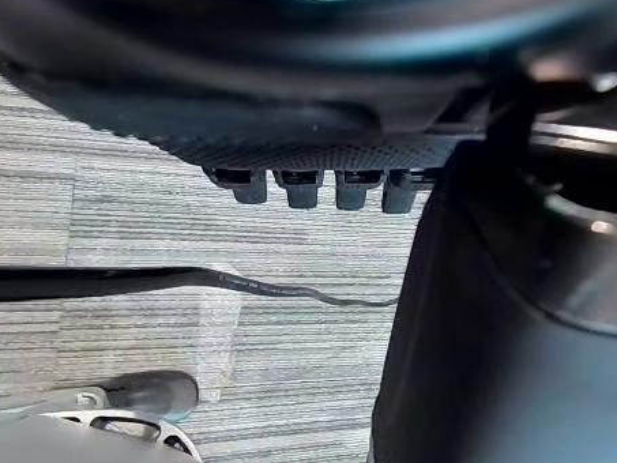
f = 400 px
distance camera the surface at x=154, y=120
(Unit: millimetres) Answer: ~66 mm
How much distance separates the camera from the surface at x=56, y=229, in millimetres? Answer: ~560 mm
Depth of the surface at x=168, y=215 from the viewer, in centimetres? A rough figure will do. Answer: ~59 cm
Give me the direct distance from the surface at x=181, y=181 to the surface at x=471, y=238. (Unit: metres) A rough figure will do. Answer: ~0.59 m
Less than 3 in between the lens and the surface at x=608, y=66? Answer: yes
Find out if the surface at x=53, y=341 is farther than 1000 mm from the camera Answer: no
